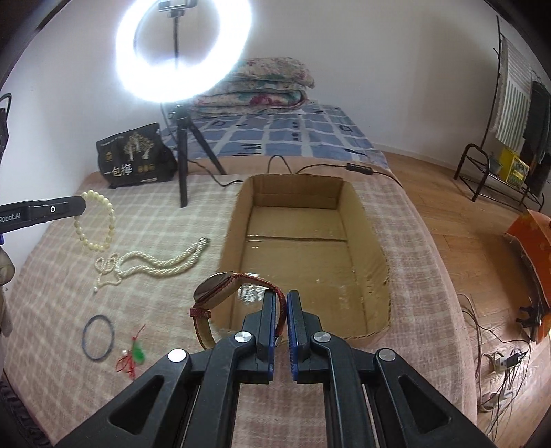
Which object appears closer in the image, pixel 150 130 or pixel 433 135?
pixel 150 130

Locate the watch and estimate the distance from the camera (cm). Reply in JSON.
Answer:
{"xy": [220, 293], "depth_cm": 10.7}

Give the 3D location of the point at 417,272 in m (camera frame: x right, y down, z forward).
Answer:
(0.211, 0.049, 0.265)

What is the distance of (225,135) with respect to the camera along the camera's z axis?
0.713 meters

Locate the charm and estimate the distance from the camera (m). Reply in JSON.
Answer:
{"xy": [134, 355], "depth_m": 0.184}

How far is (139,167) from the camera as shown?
423mm

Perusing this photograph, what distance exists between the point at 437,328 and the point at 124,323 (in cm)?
41.3

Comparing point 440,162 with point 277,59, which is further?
point 440,162

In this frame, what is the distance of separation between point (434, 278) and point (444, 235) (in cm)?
80.5

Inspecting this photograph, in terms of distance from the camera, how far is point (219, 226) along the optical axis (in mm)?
341

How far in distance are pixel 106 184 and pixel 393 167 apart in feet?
5.235

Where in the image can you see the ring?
(98, 338)

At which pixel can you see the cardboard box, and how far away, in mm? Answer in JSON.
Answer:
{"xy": [303, 255], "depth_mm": 293}

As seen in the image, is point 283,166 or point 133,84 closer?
point 133,84

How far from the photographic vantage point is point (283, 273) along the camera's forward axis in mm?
273

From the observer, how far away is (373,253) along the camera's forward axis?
0.775 ft

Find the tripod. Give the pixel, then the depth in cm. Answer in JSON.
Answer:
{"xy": [183, 148], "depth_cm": 35.4}

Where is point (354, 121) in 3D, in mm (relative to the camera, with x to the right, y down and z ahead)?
(580, -892, 1343)

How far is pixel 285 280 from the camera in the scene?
26.5 cm

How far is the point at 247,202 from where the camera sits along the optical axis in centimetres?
33.3

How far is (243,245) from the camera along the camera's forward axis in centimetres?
29.8

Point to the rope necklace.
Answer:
[155,264]

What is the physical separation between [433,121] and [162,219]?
1937 mm
